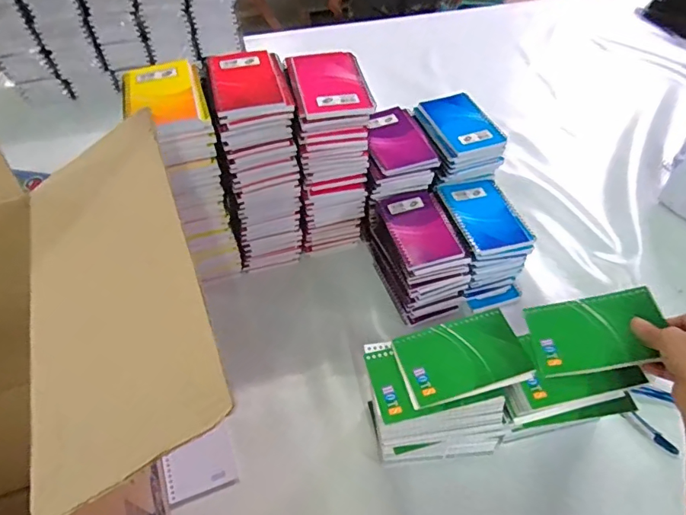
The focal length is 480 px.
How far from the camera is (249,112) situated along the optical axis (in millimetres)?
584

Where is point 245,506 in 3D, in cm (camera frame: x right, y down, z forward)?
(-11.5, 29.4, 56.8)

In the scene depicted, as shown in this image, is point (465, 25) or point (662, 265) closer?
point (662, 265)

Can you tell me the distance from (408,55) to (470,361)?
2.928 feet

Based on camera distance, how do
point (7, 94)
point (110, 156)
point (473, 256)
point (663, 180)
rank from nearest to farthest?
point (110, 156) < point (473, 256) < point (663, 180) < point (7, 94)

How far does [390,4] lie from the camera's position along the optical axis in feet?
5.74

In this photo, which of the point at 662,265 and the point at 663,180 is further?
the point at 663,180

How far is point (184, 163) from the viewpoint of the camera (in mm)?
588

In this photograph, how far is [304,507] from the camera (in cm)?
57.2

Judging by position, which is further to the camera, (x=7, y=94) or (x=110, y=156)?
(x=7, y=94)

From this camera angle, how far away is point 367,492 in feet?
1.88

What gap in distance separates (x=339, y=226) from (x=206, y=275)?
0.731 feet

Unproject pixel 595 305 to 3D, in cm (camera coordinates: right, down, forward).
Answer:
(28.1, 5.3, 53.8)

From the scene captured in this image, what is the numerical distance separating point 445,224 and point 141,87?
442 mm

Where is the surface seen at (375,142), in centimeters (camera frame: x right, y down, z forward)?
(4.8, -16.7, 69.7)

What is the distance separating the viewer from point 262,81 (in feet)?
2.15

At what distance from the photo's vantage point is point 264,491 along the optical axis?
57.7cm

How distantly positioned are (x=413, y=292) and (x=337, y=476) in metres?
0.26

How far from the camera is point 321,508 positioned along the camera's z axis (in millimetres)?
570

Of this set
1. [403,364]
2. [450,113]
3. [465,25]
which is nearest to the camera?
[403,364]

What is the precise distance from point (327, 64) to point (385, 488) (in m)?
0.54

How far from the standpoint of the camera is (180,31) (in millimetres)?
1057

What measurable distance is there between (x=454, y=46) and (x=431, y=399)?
997 mm
